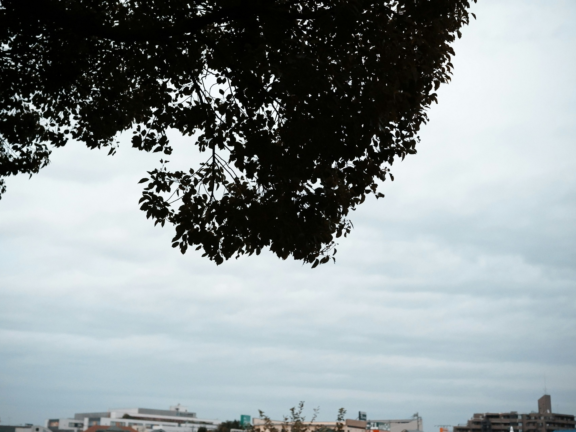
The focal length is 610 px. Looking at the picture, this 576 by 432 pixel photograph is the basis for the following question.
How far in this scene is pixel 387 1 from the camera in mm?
7181

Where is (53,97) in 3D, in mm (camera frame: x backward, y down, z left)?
(-10097, -1978, 3920)

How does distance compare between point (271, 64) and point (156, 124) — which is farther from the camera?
point (156, 124)

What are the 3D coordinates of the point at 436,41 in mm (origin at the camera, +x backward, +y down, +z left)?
(-7137, -2038, -1732)

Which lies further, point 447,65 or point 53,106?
point 53,106

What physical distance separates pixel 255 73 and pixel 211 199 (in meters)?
1.71

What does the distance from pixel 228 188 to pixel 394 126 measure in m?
2.36

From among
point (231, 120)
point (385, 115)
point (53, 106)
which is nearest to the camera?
point (385, 115)

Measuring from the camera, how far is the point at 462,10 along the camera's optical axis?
758 cm

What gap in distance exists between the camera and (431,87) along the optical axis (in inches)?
285

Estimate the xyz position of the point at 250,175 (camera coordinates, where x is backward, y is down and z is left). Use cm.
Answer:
(-773, -52, 48)

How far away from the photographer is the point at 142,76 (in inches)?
350

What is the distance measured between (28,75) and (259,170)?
462cm

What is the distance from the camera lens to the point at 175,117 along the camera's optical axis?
8.54 metres

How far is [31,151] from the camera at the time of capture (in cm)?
1087

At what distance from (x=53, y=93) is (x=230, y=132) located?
368 cm

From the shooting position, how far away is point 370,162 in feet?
23.8

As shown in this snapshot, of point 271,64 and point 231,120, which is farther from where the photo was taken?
point 231,120

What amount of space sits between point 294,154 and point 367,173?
2.95ft

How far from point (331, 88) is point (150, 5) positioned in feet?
10.7

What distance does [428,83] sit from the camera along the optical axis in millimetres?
7163

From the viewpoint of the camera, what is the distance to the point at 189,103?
27.8ft

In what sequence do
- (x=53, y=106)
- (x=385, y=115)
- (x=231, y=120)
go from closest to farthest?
1. (x=385, y=115)
2. (x=231, y=120)
3. (x=53, y=106)
